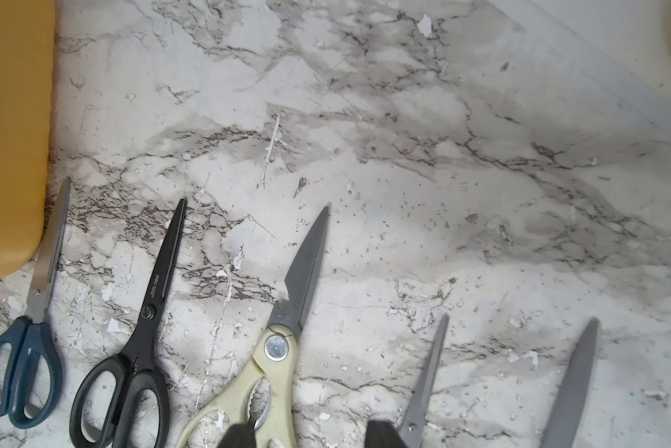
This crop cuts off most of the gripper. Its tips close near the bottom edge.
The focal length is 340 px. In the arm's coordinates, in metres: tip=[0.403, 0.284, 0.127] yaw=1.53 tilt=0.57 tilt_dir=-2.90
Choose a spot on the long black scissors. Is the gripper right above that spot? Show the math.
Long black scissors: pixel (149, 293)
Going straight down, the gripper lands at: (335, 357)
Gap right in the image ≈ -0.126 m
Gap up in the image ≈ 0.035 m
Image right, in the arm's axes = (cos(yaw), sin(yaw)) = (cos(1.53), sin(1.53)) = (0.041, 0.999)
Image up, in the arm's axes = (-sin(yaw), cos(yaw)) = (-0.999, 0.041)
Move = gap right × image right + gap up × image up = -0.126 × (0.041, 0.999) + 0.035 × (-0.999, 0.041) = (-0.040, -0.124) m
New position = tip + move = (0.403, 0.284) + (-0.040, -0.124) = (0.363, 0.160) m
Length of the move = √((-0.040)² + (-0.124)²) = 0.130 m
Lined up (within 0.02 m)? 0.130 ≥ 0.02, so no
